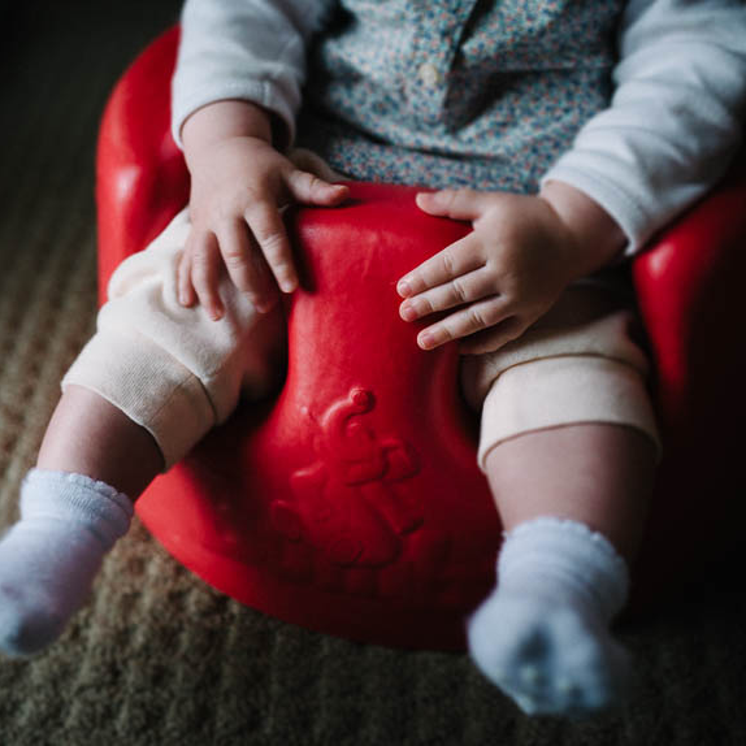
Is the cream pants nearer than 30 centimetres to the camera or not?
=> No.
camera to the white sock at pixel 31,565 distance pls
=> The white sock at pixel 31,565 sits 55.2 centimetres from the camera.
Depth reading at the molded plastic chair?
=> The molded plastic chair appears at a camera distance of 61.6 centimetres.
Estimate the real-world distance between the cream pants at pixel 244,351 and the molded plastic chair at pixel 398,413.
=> The cream pants at pixel 244,351 and the molded plastic chair at pixel 398,413 sit about 8.1 centimetres from each other.
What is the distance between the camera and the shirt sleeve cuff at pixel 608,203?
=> The range from the camera to the shirt sleeve cuff at pixel 608,203 is 61.9 centimetres.
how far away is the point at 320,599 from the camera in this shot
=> The point at 320,599 sits 68.2 centimetres from the camera.
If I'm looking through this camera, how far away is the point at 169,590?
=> The depth of the point at 169,590 is 72.3 centimetres.
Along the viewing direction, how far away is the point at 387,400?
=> Relative to the camera, the point at 387,400 sits at a depth of 61.5 centimetres.
